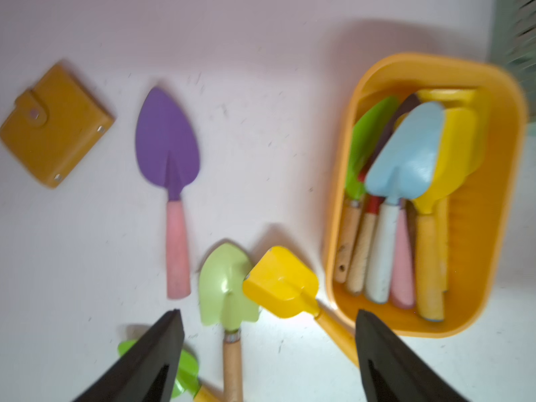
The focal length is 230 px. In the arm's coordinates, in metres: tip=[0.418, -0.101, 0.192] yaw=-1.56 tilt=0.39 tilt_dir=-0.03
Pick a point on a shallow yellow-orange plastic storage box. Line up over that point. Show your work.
Shallow yellow-orange plastic storage box: pixel (504, 174)
Going straight down, the gripper lands at: (264, 229)
Error right in the image ≈ 0.228 m
Error up in the image ≈ 0.061 m
Image right, in the arm's axes = (cos(yaw), sin(yaw)) = (cos(-1.56), sin(-1.56)) = (0.011, -1.000)
Image up, in the arm's axes = (-sin(yaw), cos(yaw)) = (1.000, 0.011)
Move = error right × image right + error up × image up = 0.228 × (0.011, -1.000) + 0.061 × (1.000, 0.011) = (0.064, -0.227) m
New position = tip + move = (0.418, -0.101) + (0.064, -0.227) = (0.482, -0.328) m
Distance to move = √(0.064² + (-0.227)²) = 0.236 m
Already lined up (within 0.02 m)? 0.236 ≥ 0.02, so no
